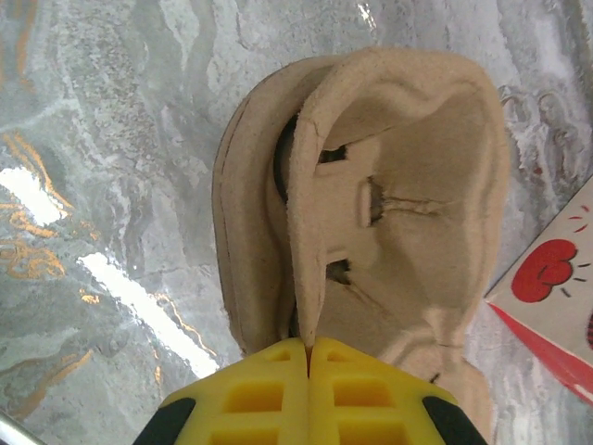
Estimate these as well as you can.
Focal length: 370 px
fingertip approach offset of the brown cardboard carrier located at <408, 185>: 3 inches
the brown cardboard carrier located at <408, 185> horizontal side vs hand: right
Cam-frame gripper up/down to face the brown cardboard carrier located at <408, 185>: up
